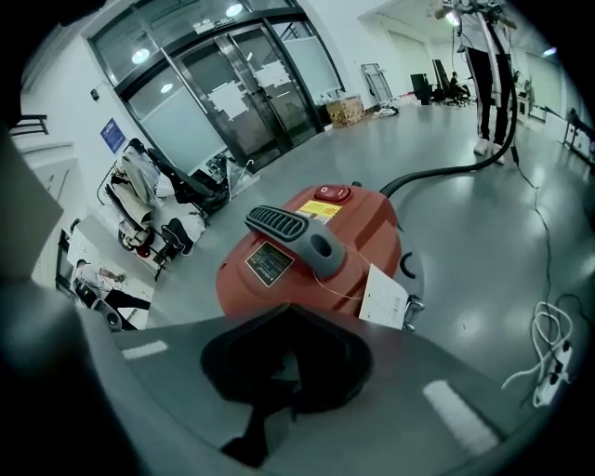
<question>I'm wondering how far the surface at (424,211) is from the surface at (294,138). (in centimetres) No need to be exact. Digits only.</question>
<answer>255</answer>
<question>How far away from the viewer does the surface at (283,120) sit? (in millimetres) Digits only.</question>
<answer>2085</answer>
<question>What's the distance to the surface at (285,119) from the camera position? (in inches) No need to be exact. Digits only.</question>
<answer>82</answer>
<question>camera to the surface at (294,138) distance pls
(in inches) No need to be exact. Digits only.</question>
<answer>93</answer>
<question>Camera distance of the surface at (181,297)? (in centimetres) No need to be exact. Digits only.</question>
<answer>106</answer>
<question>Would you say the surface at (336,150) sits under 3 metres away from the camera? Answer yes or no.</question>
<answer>Yes</answer>
